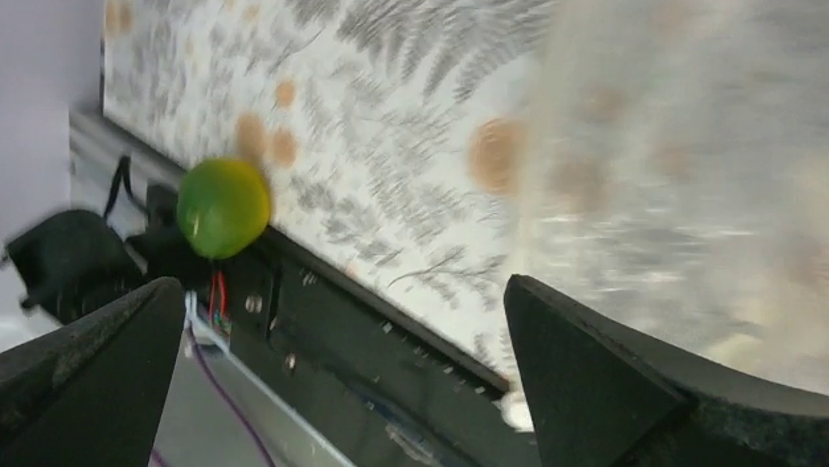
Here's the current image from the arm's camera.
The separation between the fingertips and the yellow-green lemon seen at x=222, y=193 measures 28 centimetres.
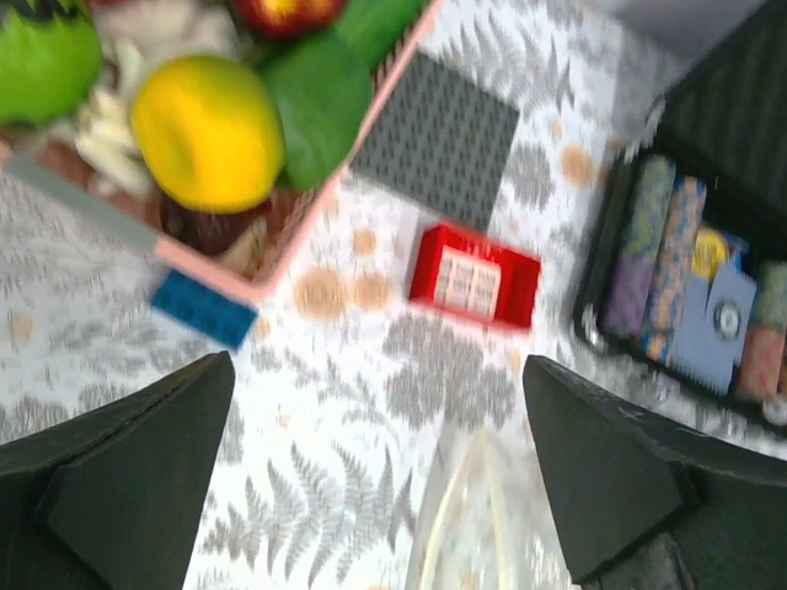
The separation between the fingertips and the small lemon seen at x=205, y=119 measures 14 centimetres.
